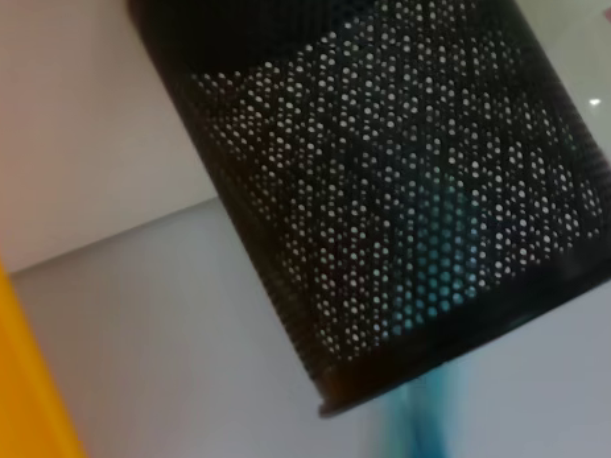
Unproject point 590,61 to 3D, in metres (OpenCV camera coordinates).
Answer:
(0.123, -0.072, 0.345)

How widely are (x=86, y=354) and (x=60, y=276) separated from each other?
0.114 feet

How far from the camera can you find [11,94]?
0.198 meters

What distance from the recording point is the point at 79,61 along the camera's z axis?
198 millimetres

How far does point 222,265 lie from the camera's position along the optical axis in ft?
1.188

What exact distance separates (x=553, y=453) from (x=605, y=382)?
49mm

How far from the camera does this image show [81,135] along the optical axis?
235 mm

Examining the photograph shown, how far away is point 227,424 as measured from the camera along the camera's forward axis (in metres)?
0.340

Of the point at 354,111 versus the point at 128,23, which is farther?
the point at 128,23

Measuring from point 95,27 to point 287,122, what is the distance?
0.060 metres

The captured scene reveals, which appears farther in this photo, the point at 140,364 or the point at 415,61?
the point at 140,364

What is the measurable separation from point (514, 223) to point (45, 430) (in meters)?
0.085

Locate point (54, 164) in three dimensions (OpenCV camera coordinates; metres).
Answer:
(-0.075, -0.019, 0.246)

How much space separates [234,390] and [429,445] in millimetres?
94

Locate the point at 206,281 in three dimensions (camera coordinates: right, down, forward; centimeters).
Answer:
(-4.4, 2.4, 35.8)

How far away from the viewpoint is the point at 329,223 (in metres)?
0.152

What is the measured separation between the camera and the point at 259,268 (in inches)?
6.73

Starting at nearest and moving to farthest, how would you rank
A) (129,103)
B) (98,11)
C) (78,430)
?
(98,11) < (129,103) < (78,430)

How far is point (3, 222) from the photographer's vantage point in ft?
0.889

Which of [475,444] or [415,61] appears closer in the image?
[415,61]

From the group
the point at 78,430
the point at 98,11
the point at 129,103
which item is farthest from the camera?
the point at 78,430

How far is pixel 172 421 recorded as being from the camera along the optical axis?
334 millimetres

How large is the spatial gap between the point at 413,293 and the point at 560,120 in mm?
44
